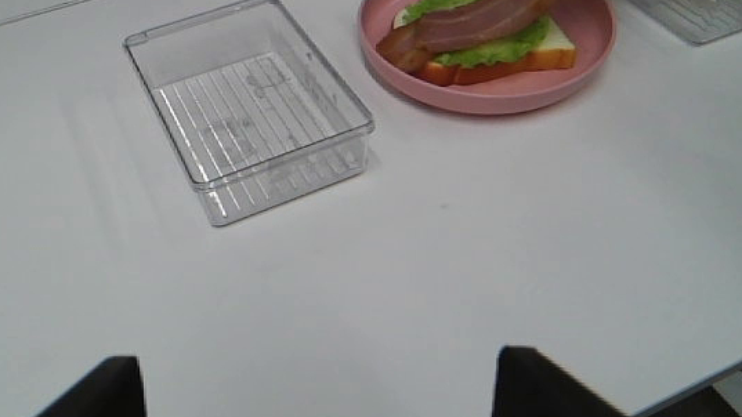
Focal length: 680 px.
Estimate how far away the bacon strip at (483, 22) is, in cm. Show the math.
Real span ≈ 3.5 cm
Opposite edges: (475, 1), (490, 40)
Span in the image = √((490 − 475)² + (40 − 1)²) = 42 px
Distance = focal length × real span / span in the image = 680 × 3.5 / 42 = 56.7 cm
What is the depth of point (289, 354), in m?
0.406
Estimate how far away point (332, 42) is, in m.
0.612
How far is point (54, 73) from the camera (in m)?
0.603
